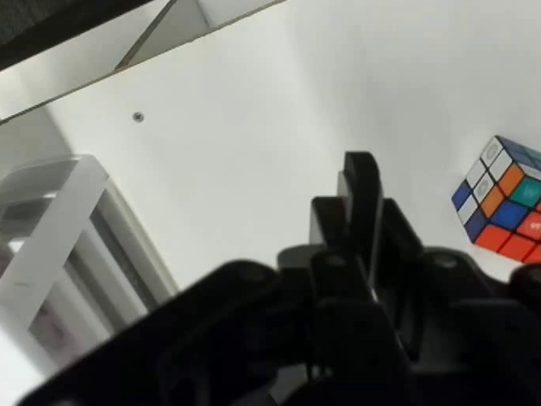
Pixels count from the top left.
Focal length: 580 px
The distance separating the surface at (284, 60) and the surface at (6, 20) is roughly 100.0 cm.
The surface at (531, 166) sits 37.0 cm from the camera.
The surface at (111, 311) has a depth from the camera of 38.9 cm.
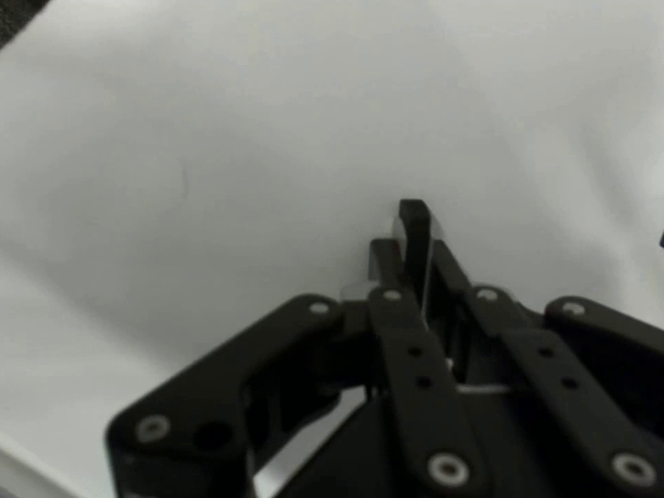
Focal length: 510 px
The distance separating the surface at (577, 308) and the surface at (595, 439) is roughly 5.3 cm.
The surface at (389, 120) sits 15.4 cm from the camera.
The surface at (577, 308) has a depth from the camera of 12.1 cm.
